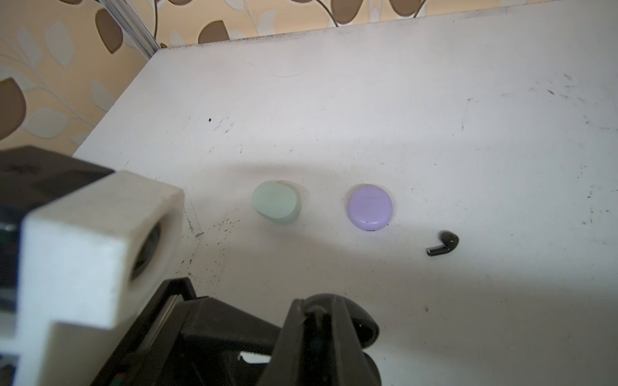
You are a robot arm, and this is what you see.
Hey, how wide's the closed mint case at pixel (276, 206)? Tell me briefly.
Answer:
I'd put it at 44 mm.
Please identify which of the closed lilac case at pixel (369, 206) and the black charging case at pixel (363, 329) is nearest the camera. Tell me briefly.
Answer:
the black charging case
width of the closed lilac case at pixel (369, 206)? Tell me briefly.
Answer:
Somewhere near 48 mm.
